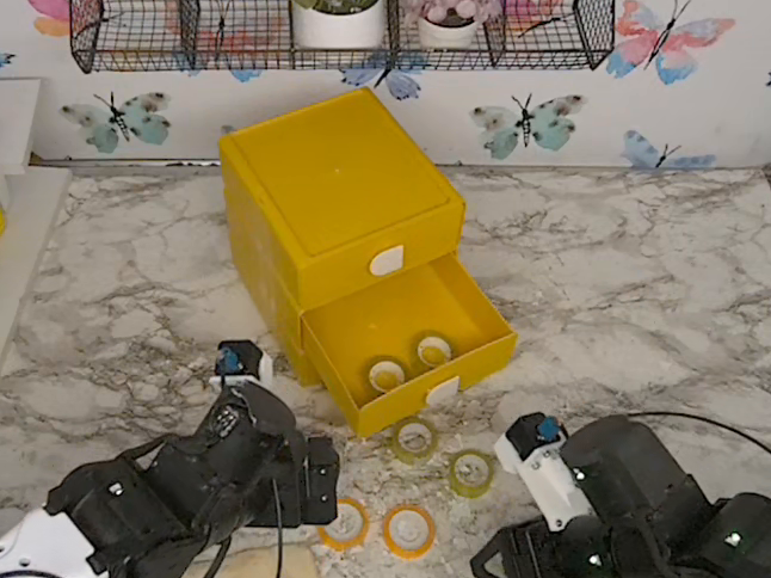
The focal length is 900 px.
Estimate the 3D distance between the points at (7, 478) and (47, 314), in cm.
21.1
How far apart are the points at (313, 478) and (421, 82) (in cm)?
62.9
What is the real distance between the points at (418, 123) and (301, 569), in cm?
60.8
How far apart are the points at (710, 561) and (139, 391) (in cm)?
64.2
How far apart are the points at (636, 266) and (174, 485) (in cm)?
74.1
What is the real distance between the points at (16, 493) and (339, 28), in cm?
59.3
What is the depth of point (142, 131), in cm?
123.9
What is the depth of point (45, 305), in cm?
109.7
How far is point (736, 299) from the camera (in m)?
1.101
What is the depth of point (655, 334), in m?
1.069
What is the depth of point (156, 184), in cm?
122.3
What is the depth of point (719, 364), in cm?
104.8
